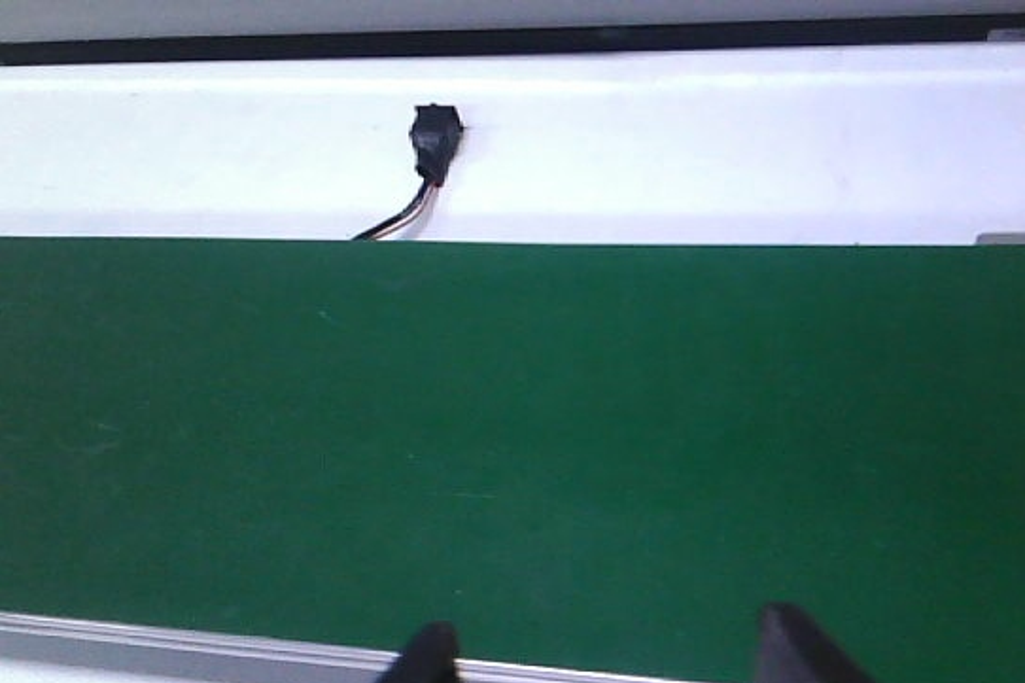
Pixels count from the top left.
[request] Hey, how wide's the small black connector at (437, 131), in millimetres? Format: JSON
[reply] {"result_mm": 22}
